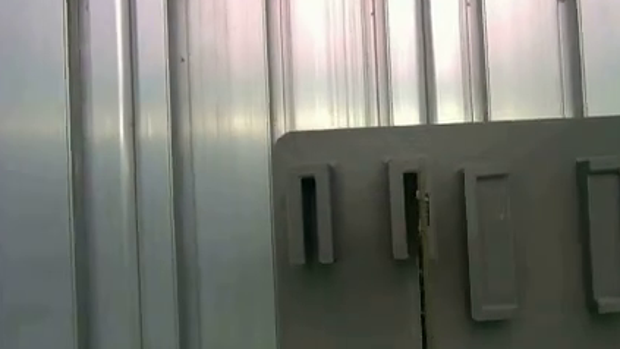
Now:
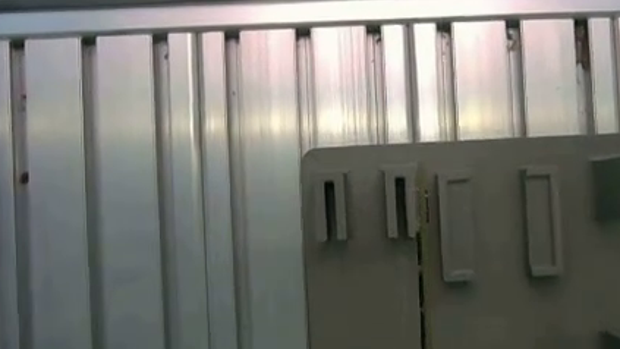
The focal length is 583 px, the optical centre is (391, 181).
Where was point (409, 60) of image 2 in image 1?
[422, 13]
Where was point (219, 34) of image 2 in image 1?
out of view
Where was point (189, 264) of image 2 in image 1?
[116, 295]
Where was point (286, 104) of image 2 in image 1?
[252, 72]
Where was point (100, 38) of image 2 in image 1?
out of view
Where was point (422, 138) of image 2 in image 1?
[440, 119]
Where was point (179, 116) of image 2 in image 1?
[103, 89]
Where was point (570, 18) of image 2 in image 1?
out of view
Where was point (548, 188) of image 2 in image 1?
[619, 188]
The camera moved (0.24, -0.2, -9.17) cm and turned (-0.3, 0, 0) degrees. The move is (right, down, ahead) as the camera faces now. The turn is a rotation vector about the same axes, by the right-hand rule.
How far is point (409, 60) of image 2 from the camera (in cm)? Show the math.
Match in image 1: (422, 13)
Lens distortion: small
With the camera's turn undone = (422, 13) rotated by (0.3, 0, 0) degrees = (422, 10)
Disparity in y = 10 - 60 = -50 px
Pixels from centre = 10 - 181 = -171 px
Depth = (focal length · move down - pixels from centre · move ahead) / disparity = (583 · (-0.2) - (-171) · (-9.17)) / (-50) = (-116.6 - 1568.07) / (-50) = -1684.67 / (-50) = 33.7 cm
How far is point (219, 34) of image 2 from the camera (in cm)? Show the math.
Match in image 1: out of view, so can't triangulate
Estimated depth ≈ 32.6 cm
